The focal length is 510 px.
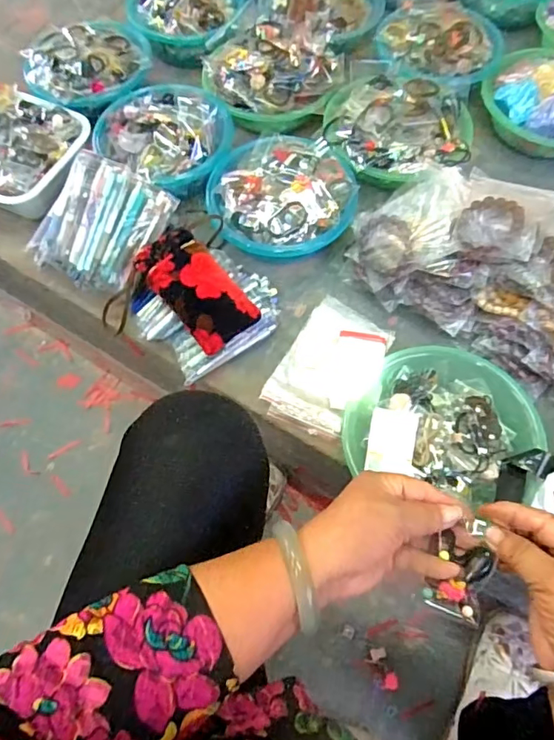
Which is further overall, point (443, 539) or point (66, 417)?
point (66, 417)

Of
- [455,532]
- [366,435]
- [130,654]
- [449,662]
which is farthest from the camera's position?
[449,662]

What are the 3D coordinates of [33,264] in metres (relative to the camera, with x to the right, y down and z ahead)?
(-0.389, -0.169, 0.815)

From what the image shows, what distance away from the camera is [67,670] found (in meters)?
0.288

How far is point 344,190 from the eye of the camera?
0.758 m

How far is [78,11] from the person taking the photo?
1115 mm

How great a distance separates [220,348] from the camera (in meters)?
0.678

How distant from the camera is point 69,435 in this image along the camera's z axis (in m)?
0.883

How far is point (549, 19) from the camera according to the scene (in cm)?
93.4

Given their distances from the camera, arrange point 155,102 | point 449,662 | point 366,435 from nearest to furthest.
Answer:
1. point 366,435
2. point 449,662
3. point 155,102

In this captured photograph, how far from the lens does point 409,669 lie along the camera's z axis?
0.729 metres

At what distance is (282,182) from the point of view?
0.759m

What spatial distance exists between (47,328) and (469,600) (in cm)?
87.3

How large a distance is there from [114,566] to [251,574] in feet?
0.409

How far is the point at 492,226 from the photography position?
2.178 feet

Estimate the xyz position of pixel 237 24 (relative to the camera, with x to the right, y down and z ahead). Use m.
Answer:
(-0.069, -0.605, 0.895)

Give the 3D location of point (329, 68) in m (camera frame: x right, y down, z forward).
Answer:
(0.091, -0.523, 0.886)

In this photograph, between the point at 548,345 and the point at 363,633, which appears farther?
the point at 363,633

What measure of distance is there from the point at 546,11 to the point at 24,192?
3.230ft

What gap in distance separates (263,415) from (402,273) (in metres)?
0.283

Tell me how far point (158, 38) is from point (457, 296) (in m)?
0.757

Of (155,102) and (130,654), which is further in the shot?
(155,102)

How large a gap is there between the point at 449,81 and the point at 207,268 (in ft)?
1.887
